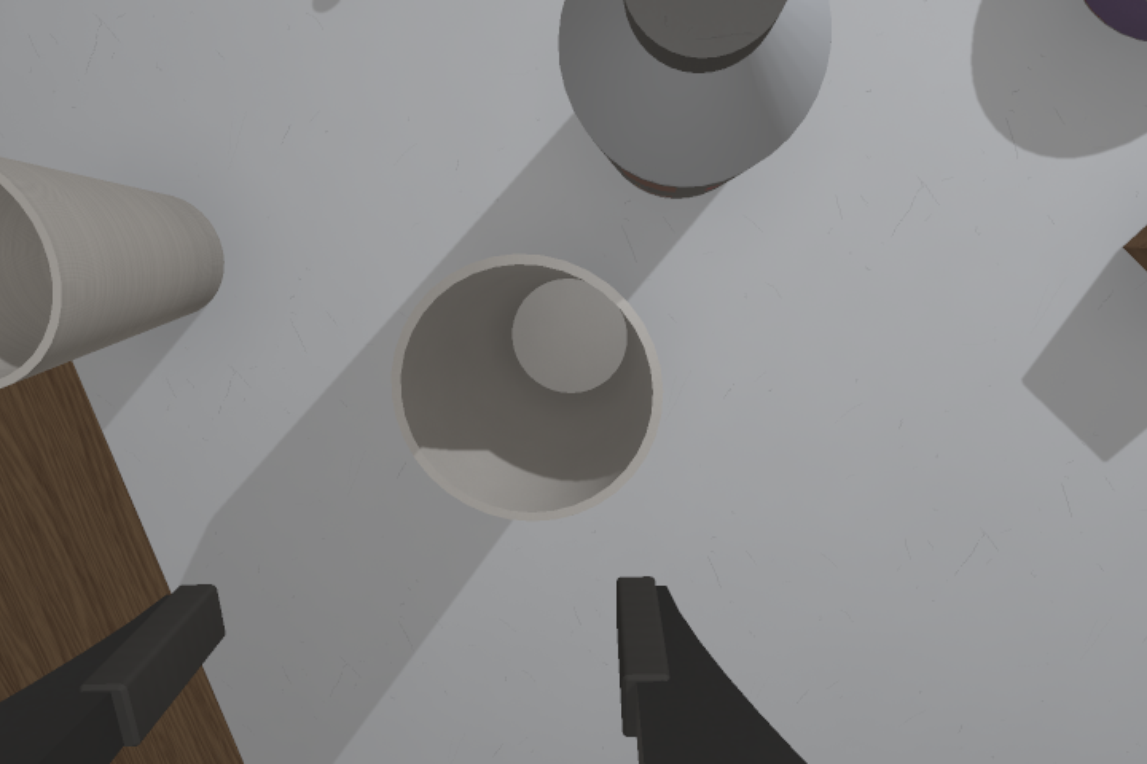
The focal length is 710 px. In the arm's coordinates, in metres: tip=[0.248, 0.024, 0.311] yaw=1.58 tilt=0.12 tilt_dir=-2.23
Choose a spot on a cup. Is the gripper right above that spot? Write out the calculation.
Cup: at (3, 272)
Going straight down, the gripper lands at: (575, 356)
Error right in the picture ~ -0.221 m
Error up in the picture ~ 0.043 m
Picture right, in the arm's axes = (cos(yaw), sin(yaw)) = (cos(1.58), sin(1.58)) = (-0.009, 1.000)
Picture up, in the arm's axes = (-sin(yaw), cos(yaw)) = (-1.000, -0.009)
Move = error right * picture right + error up * picture up = -0.221 * (-0.009, 1.000) + 0.043 * (-1.000, -0.009) = (-0.041, -0.221) m
Target = tip + move = (0.248, 0.024) + (-0.041, -0.221) = (0.207, -0.197) m
Distance to move = sqrt((-0.041)**2 + (-0.221)**2) = 0.225 m
Lined up (within 0.02 m)? 0.225 >= 0.02, so no
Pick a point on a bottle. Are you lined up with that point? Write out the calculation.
Bottle: at (685, 107)
Going straight down, the gripper lands at: (575, 356)
Error right in the picture ~ 0.044 m
Error up in the picture ~ 0.083 m
Picture right, in the arm's axes = (cos(yaw), sin(yaw)) = (cos(1.58), sin(1.58)) = (-0.009, 1.000)
Picture up, in the arm's axes = (-sin(yaw), cos(yaw)) = (-1.000, -0.009)
Move = error right * picture right + error up * picture up = 0.044 * (-0.009, 1.000) + 0.083 * (-1.000, -0.009) = (-0.083, 0.043) m
Target = tip + move = (0.248, 0.024) + (-0.083, 0.043) = (0.165, 0.067) m
Distance to move = sqrt((-0.083)**2 + 0.043**2) = 0.093 m
Lined up (within 0.02 m)? 0.093 >= 0.02, so no
